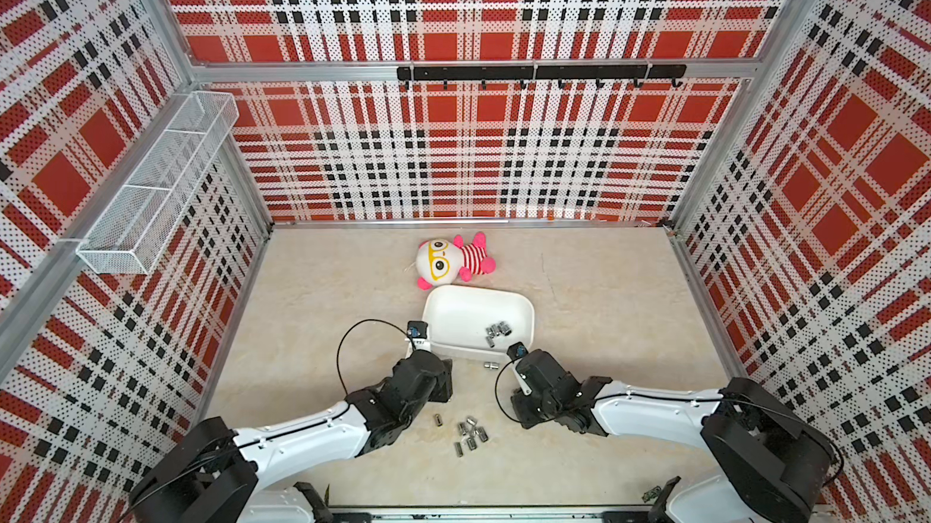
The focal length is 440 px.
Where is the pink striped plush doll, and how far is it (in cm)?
(439, 261), 105.4 cm
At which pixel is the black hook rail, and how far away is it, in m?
(443, 74), 0.898 m
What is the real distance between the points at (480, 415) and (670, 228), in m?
0.796
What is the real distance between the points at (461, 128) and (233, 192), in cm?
60.8
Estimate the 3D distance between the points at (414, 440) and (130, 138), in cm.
75.6
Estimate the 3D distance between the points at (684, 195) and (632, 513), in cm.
83.3
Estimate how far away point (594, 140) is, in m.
1.094
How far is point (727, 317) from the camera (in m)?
1.070
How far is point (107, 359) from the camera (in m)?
0.707
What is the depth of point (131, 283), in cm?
76.4
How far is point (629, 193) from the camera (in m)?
1.221
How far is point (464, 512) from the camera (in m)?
0.780
